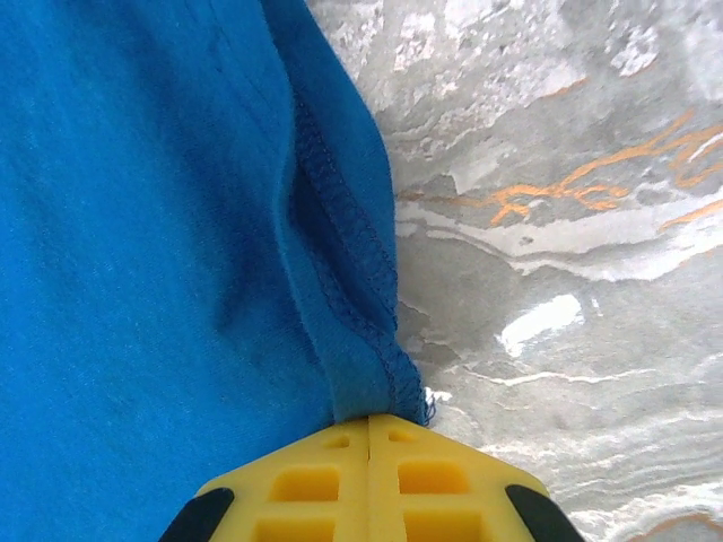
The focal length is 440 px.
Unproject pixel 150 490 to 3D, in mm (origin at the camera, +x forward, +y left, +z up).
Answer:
(121, 59, -61)

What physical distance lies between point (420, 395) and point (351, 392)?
19mm

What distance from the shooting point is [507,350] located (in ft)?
0.345

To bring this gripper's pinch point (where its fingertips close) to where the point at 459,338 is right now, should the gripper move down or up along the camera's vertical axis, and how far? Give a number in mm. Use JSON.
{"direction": "up", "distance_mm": 19}

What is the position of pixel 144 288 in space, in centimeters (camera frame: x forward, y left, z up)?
(10.5, 5.3, -0.4)

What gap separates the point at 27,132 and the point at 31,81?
0.036ft

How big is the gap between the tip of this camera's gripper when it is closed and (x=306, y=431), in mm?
19

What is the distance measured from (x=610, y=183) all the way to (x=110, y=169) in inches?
4.30

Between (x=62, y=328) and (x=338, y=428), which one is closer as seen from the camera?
(x=338, y=428)

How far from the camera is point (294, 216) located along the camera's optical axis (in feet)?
0.317

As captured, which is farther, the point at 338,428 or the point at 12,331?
the point at 12,331

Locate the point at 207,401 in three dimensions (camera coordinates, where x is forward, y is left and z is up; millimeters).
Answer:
(111, 39, -33)

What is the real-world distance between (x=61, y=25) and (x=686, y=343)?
0.153 metres

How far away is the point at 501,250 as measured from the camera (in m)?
0.099

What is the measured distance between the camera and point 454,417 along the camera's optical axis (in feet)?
0.364

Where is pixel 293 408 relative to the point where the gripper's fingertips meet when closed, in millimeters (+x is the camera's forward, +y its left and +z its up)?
(13, 18, 3)

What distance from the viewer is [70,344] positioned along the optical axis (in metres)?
0.111

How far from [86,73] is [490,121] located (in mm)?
85

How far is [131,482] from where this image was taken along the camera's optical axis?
121mm

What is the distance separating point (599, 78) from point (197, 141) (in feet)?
0.278

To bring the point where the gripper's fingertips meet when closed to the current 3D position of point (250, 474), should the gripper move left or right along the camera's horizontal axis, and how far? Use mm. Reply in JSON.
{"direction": "left", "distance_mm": 19}

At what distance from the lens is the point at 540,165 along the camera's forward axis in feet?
0.308

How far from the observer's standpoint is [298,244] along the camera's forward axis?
0.096 meters

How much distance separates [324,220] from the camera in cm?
9.6
